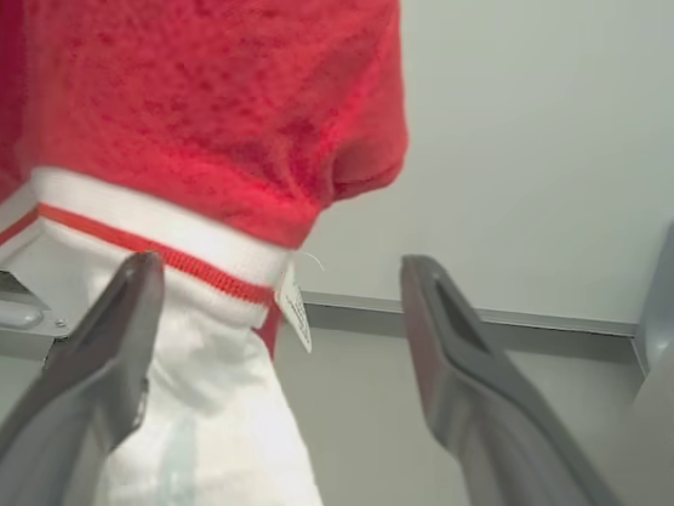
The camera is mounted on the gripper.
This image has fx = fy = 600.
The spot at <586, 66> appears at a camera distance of 25.6 in.
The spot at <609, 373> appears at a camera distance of 33.1 in.
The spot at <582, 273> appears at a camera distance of 30.5 in.
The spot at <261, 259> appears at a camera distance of 4.9 in.
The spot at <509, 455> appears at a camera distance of 2.9 in.
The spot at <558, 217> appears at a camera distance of 29.2 in.
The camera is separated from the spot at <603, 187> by 28.1 in.
